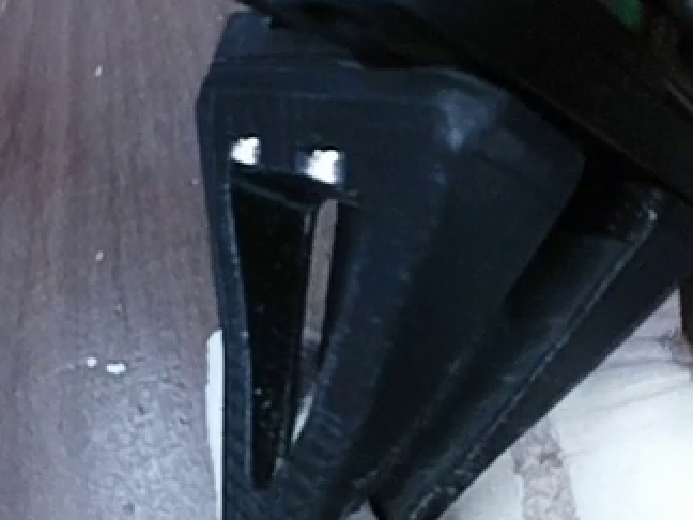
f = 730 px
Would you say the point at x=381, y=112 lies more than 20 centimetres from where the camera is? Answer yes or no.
No.
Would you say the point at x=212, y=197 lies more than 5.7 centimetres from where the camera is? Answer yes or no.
Yes.
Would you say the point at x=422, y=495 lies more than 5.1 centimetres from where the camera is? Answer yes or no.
Yes.
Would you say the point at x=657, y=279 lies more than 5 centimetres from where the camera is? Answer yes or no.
Yes.
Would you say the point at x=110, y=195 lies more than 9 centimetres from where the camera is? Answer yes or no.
Yes.
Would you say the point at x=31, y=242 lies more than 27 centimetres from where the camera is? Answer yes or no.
No.
